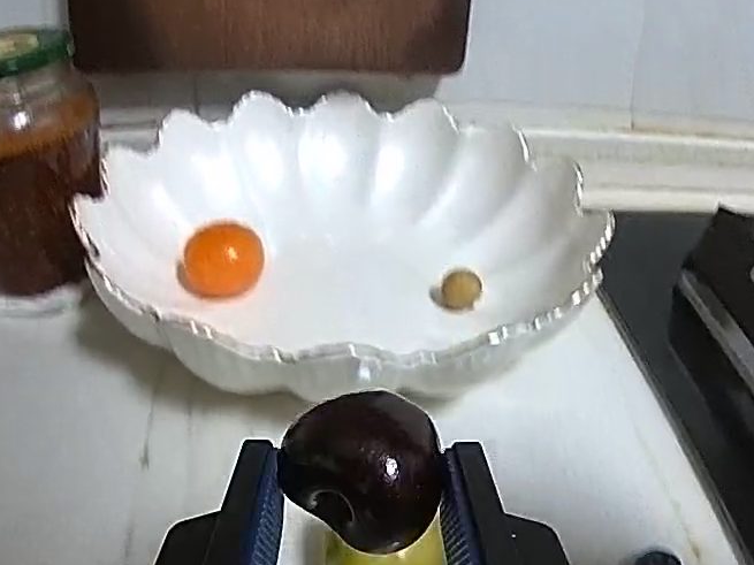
If I crop a thin strip at a time from the right side, which of the small tan round fruit at (458, 289) or the green lid stays in the picture longer? Answer in JSON.
=> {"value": "the green lid"}
To swap the small tan round fruit at (458, 289) and the green lid, which way should someone at the camera slide the green lid, right or left? Answer in JSON.
=> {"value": "right"}
